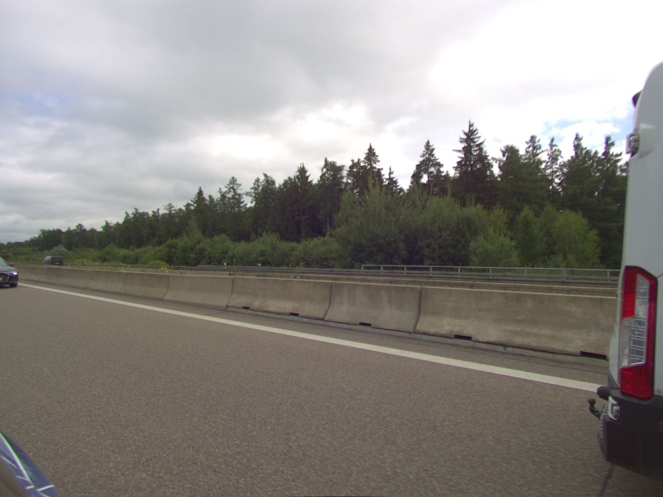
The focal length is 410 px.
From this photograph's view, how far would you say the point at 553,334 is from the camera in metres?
2.21

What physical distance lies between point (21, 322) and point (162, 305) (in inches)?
147

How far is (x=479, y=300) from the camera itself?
8.14 feet

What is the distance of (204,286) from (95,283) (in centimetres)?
872

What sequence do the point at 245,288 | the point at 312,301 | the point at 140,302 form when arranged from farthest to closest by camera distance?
the point at 140,302 → the point at 245,288 → the point at 312,301

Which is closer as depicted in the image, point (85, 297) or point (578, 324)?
point (578, 324)

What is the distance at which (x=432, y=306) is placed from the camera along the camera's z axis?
8.81 feet

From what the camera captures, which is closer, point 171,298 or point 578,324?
point 578,324

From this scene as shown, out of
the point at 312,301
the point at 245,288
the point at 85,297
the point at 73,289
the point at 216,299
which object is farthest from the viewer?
the point at 73,289

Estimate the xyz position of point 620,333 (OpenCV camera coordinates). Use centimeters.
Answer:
(144, 41, 203)

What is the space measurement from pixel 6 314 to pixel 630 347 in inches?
530

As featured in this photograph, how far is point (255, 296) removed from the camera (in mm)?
10172

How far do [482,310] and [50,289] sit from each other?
862 inches

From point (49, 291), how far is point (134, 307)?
909cm

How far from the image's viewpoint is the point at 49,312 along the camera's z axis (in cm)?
1129

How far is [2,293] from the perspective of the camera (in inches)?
687

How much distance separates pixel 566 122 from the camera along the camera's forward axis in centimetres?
222

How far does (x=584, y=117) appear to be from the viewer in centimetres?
215

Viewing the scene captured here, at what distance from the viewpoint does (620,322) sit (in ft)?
6.55

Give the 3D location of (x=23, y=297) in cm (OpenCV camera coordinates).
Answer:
(-1138, 177, 1551)

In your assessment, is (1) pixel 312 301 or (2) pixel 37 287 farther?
(2) pixel 37 287

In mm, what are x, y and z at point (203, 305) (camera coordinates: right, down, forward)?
(-3496, 1506, 11406)

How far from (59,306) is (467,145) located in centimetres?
1364
